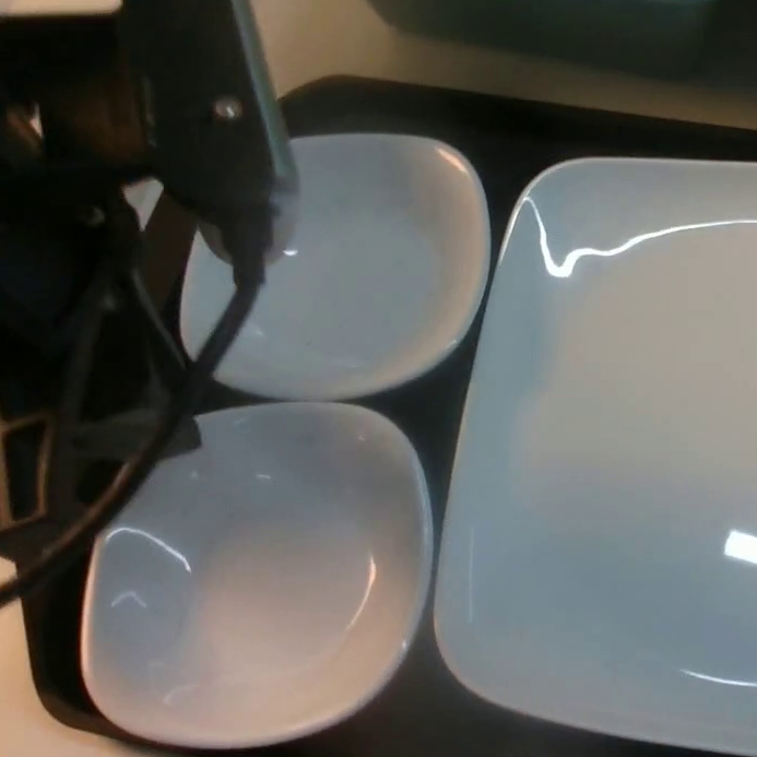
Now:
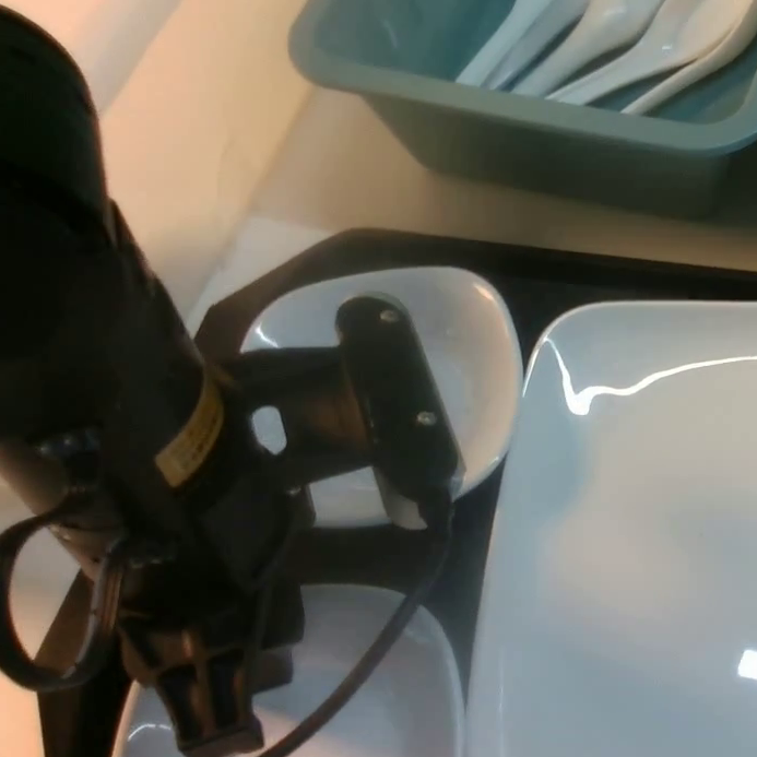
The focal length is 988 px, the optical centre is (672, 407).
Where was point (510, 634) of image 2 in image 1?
[487, 503]
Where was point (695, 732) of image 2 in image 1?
[673, 598]
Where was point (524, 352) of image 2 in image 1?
[498, 218]
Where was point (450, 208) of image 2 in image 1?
[417, 64]
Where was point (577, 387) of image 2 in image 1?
[556, 248]
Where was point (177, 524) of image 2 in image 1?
moved
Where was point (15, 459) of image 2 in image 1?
moved
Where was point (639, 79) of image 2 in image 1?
out of view
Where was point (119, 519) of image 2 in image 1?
moved
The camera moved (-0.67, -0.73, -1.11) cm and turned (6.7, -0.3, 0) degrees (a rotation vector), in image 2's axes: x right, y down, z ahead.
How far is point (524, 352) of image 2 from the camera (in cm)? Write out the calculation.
Same point in image 1: (498, 218)
Lens distortion: small
With the camera's turn undone = (498, 218) rotated by (-6.7, 0.3, 0) degrees = (506, 336)
Parallax in x = 506 − 524 = -18 px
Pixels from centre = 506 − 672 = -166 px
Depth = (focal length × move right − pixels from centre × move ahead) / parallax = (988 × (-0.67) − (-166) × (-1.11)) / (-18) = (-661.96 − 184.26) / (-18) = -846.22 / (-18) = 47.0 cm
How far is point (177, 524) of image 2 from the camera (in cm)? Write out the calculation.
Same point in image 1: it moved, so can't triangulate
Depth by eye ≈ 28.7 cm
